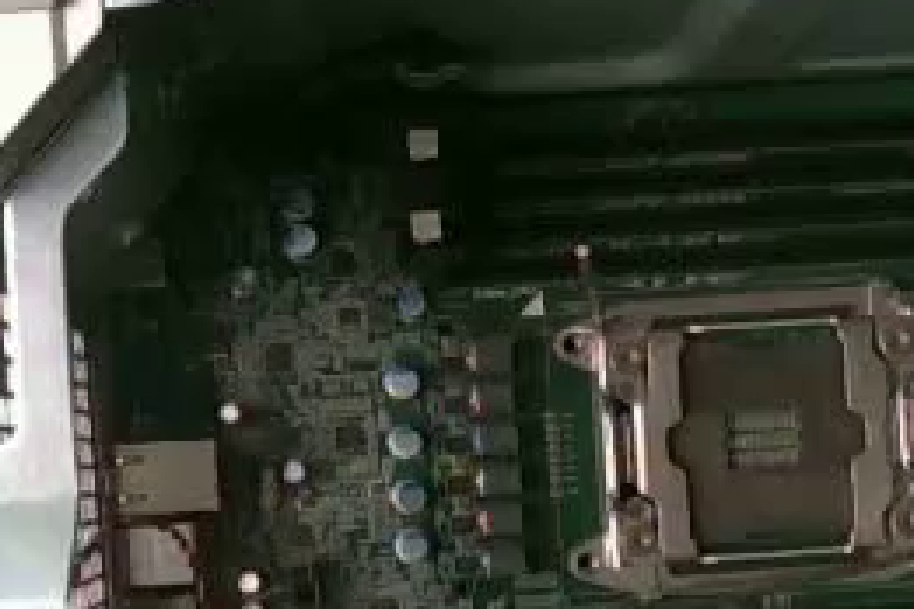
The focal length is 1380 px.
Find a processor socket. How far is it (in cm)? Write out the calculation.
Pixel: (768, 453)
Edge pixels: (747, 296), (769, 586)
Size in the image = √((769 − 747)² + (586 − 296)²) = 291 px
Physical size ≈ 7.4 cm
Distance from the camera = focal length × physical size / size in the image = 1380 × 7.4 / 291 = 35.1 cm
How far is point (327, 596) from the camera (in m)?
0.35
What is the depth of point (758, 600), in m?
0.35
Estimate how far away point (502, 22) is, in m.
0.31
